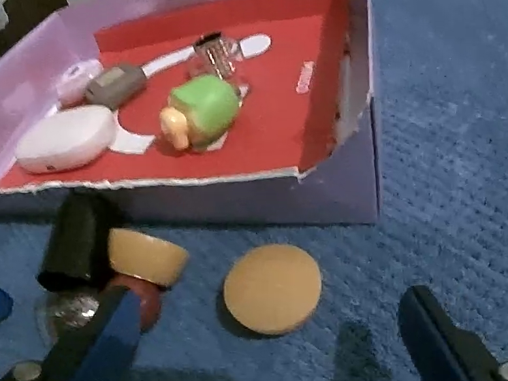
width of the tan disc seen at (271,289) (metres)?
Approximately 0.038 m
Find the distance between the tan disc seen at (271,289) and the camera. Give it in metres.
Approximately 0.147 m
